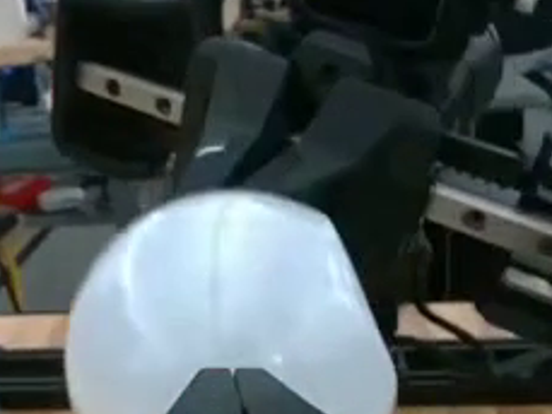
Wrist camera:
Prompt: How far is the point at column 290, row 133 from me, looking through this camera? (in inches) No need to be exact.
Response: 10 inches

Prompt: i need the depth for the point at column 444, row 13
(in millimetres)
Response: 253 millimetres

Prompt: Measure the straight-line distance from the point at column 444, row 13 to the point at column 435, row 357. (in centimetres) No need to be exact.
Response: 39 centimetres

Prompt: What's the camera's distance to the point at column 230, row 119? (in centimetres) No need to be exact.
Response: 24 centimetres

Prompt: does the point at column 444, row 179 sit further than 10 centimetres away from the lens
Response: Yes

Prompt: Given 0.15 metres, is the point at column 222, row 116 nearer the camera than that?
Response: No

